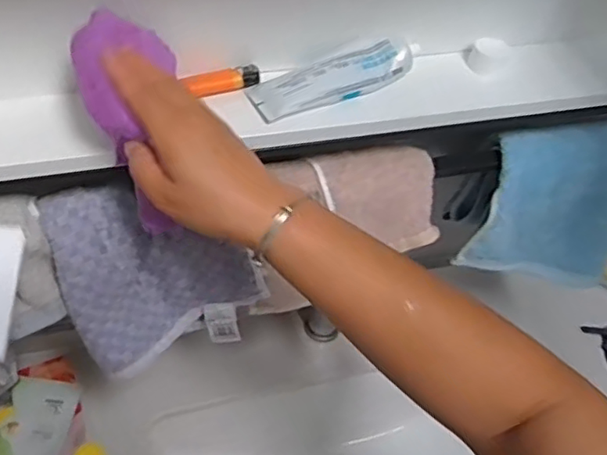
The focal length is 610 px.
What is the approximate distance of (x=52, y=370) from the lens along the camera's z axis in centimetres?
76.0

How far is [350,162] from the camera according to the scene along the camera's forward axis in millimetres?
561

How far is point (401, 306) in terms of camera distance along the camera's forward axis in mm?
396

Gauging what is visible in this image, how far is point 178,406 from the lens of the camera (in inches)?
32.12

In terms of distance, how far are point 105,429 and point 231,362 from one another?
19.6 cm

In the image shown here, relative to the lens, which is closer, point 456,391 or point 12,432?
point 456,391

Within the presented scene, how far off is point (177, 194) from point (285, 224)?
7.3 cm

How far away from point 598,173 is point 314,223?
1.210 feet

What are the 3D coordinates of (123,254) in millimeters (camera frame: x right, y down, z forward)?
(-156, 23, 512)

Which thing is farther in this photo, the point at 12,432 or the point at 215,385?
the point at 215,385

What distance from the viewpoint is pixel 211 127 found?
1.330ft

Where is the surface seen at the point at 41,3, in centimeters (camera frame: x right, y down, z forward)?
(-24.6, -21.0, 55.0)

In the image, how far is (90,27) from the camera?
42.7 centimetres

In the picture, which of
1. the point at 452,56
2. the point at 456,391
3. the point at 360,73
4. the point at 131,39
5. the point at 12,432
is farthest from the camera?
the point at 12,432

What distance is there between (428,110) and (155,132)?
30.1cm

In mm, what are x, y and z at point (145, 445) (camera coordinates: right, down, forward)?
(-209, 288, 782)

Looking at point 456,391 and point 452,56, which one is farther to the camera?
point 452,56

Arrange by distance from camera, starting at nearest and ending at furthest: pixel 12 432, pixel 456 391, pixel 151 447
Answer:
pixel 456 391 < pixel 12 432 < pixel 151 447

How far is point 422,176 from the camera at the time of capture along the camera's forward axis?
56.8 cm

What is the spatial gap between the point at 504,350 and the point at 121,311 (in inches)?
13.23

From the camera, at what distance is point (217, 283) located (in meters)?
0.578

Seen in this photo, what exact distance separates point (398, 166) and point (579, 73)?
192 millimetres

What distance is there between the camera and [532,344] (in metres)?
0.402
